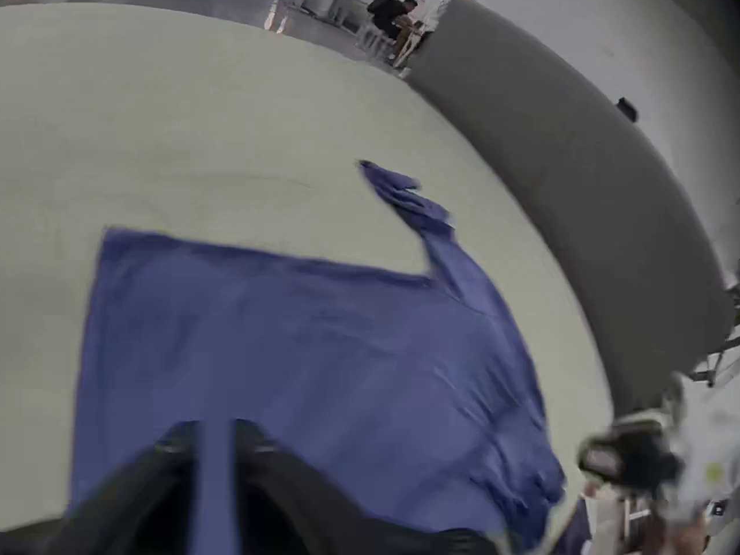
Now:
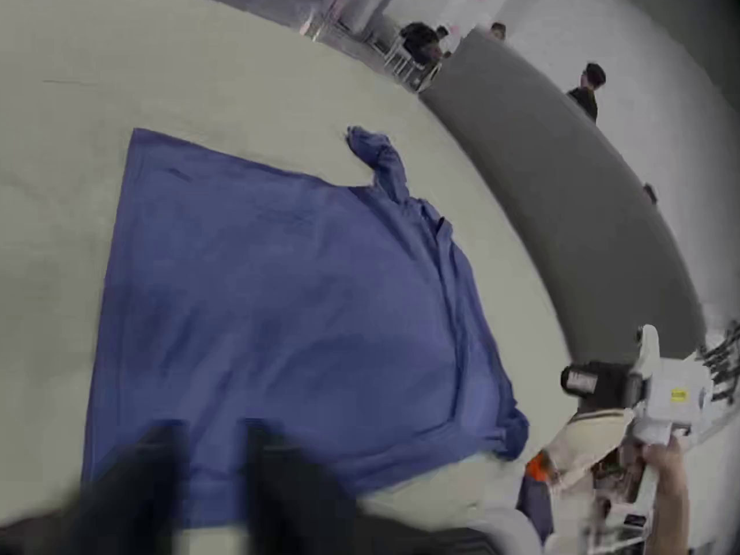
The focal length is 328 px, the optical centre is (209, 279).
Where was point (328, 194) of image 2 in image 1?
[337, 284]
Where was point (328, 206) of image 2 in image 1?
[339, 307]
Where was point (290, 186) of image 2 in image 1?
[284, 292]
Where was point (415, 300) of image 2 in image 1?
[454, 407]
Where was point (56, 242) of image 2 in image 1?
out of view
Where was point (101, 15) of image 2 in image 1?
[21, 57]
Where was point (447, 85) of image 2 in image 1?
[436, 64]
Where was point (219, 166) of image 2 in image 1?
[176, 292]
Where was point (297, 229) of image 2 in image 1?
[300, 369]
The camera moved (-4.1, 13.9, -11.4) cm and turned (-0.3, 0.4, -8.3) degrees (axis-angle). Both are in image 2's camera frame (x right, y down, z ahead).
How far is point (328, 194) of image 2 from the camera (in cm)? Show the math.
Same point in image 1: (337, 284)
Lens distortion: too large to triangulate
Depth ≈ 42.6 cm
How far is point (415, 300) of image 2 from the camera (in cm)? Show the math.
Same point in image 1: (454, 407)
Lens distortion: too large to triangulate
Depth ≈ 37.8 cm
